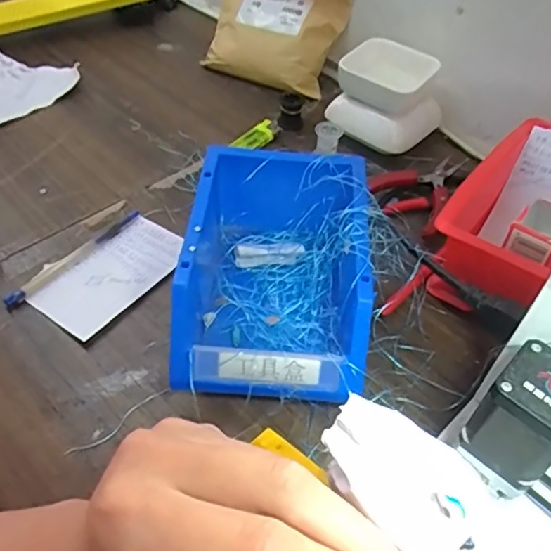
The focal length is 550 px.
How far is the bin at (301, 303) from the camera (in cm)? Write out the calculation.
Endpoints: (271, 150), (271, 397)
True size ≈ 17.7 cm
Size in pixels = 397 − 150 = 247 px
Distance from the camera = focal length × true size ÷ size in pixels = 550 × 17.7 ÷ 247 = 39.4 cm
